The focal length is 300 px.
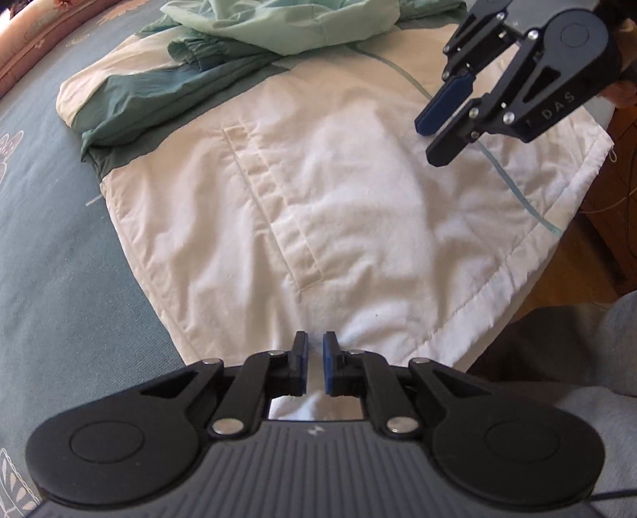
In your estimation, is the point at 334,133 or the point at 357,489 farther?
the point at 334,133

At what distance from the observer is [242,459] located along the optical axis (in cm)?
4.8

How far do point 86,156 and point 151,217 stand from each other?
10.0 cm

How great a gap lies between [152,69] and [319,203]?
0.235 metres

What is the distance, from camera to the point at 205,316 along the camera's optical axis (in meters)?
0.157

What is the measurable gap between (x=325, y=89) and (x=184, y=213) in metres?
0.146

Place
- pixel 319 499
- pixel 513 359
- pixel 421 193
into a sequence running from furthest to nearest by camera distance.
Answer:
1. pixel 513 359
2. pixel 421 193
3. pixel 319 499

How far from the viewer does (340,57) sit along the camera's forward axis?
22.1 cm

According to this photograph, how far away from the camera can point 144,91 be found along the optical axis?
0.180 meters

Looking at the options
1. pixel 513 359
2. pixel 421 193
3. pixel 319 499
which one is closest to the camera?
pixel 319 499

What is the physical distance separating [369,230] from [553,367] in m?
0.299

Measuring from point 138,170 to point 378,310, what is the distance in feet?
0.637

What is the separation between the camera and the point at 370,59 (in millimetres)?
220

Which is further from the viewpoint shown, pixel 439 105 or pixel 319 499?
pixel 439 105

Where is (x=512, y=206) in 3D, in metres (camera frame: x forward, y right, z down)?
(0.181, 0.146, -0.047)

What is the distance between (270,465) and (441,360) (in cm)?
13.5

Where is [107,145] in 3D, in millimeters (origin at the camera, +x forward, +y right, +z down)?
(183, -171, -102)

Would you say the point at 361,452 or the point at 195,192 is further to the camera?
the point at 195,192

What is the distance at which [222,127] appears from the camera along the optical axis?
0.198m

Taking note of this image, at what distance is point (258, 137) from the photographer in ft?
0.637

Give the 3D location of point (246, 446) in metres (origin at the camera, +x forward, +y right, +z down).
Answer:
(0.052, -0.014, 0.036)

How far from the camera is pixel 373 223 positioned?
6.82 inches

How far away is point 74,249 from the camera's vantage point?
0.585 ft
